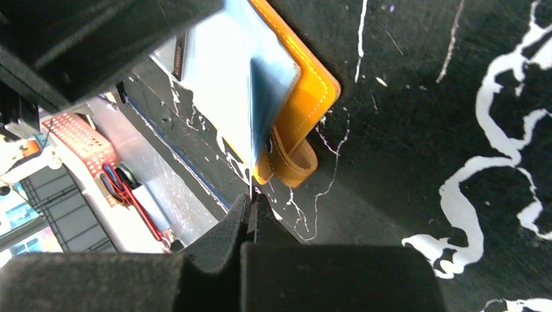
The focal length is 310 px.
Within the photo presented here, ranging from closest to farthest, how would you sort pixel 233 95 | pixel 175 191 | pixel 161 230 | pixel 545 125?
pixel 545 125 < pixel 233 95 < pixel 175 191 < pixel 161 230

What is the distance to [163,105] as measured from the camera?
0.31 m

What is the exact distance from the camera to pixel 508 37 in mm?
77

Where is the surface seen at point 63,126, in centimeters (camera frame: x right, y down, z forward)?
(-56.0, -7.8, 80.0)

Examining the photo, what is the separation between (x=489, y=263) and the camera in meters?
0.11

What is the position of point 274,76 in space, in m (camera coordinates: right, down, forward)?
(-0.001, -0.036, 0.140)

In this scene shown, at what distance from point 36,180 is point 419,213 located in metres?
3.19

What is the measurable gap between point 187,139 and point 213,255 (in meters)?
0.25

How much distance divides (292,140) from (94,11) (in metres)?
0.10

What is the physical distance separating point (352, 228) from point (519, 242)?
0.08m

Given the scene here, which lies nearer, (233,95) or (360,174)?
(360,174)

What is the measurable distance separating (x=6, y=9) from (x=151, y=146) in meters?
0.34

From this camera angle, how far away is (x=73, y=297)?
3.0 cm

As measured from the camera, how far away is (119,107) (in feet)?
1.52

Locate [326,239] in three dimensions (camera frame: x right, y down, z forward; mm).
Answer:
(31, 51, 192)

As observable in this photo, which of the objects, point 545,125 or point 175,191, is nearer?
point 545,125

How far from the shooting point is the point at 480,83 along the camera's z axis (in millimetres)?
86

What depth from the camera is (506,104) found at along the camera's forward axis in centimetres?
8.3

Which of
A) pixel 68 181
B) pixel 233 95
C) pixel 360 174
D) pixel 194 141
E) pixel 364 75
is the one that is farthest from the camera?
pixel 68 181

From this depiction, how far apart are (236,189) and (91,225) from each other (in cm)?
252.3

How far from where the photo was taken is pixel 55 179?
2.56 m

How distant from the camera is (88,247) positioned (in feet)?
7.25

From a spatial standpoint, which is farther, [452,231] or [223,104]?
[223,104]
